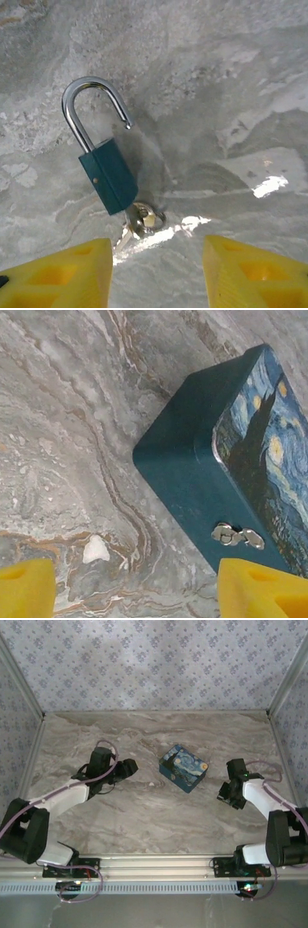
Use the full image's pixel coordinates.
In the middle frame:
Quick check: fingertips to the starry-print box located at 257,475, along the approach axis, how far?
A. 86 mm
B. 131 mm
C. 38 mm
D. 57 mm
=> B
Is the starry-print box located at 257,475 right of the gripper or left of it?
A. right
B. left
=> A
